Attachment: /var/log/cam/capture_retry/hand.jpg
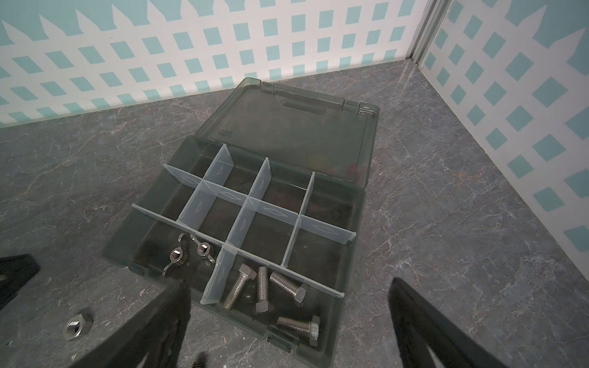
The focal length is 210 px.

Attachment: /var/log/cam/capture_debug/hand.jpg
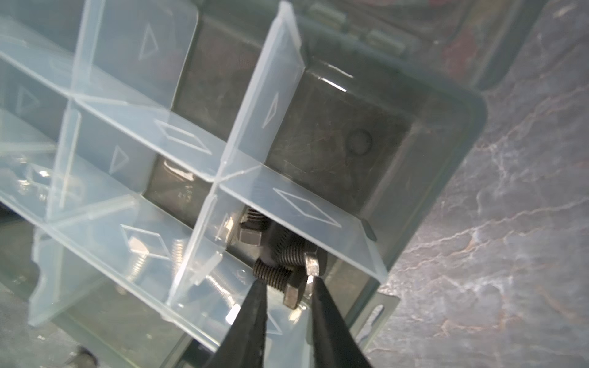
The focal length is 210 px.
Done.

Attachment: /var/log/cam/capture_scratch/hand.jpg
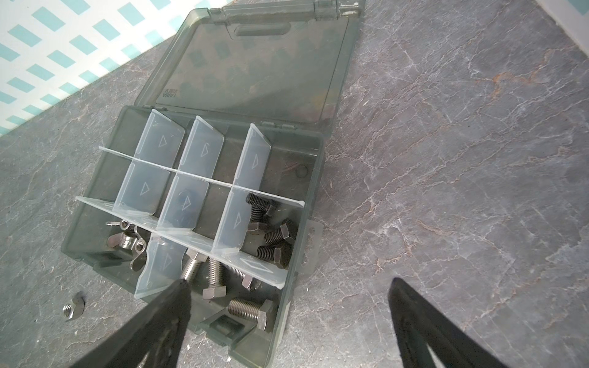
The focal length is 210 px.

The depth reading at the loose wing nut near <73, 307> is 0.280 meters.
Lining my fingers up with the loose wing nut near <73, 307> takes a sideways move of 0.292 meters left.
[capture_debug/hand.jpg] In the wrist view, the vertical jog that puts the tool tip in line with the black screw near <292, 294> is 0.022 meters down.
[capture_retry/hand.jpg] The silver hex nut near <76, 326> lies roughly 0.336 meters from the fingertips.
